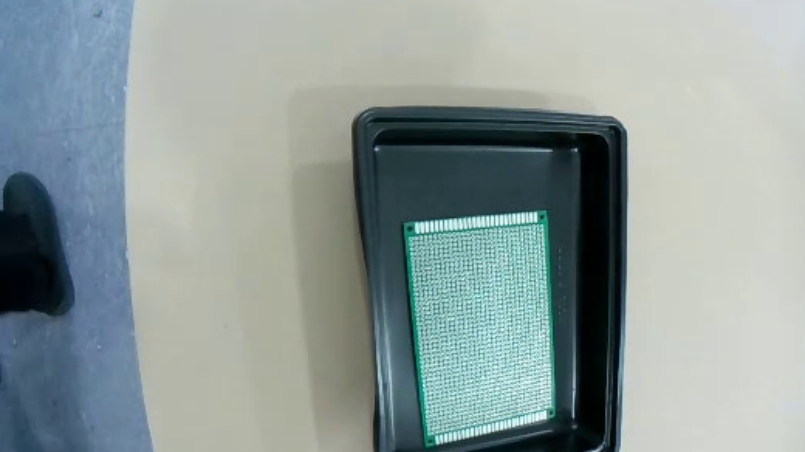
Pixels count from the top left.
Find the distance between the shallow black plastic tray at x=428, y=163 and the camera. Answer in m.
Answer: 0.270m
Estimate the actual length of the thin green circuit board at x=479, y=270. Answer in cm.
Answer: 11.8cm
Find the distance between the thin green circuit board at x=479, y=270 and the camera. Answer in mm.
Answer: 289mm
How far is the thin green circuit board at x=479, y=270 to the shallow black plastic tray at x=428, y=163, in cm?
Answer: 6.1cm
